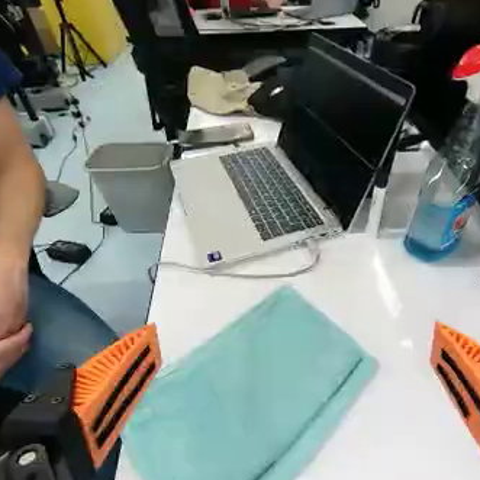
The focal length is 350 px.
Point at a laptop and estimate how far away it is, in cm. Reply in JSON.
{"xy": [266, 197], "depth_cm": 59.5}
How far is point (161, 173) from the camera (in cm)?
149.1
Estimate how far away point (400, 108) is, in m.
0.444
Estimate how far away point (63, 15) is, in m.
3.146
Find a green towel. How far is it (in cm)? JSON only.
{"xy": [229, 422], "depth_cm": 32.1}
